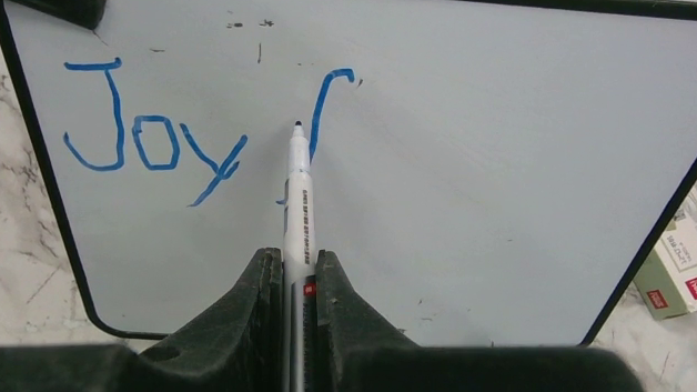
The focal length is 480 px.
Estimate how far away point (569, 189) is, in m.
0.222
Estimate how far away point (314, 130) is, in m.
0.206
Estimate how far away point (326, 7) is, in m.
0.178
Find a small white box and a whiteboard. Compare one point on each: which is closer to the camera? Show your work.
Small white box: at (690, 274), depth: about 31.2 cm
Whiteboard: at (523, 113), depth: about 20.1 cm
Comparison: 20.1 < 31.2
Answer: whiteboard
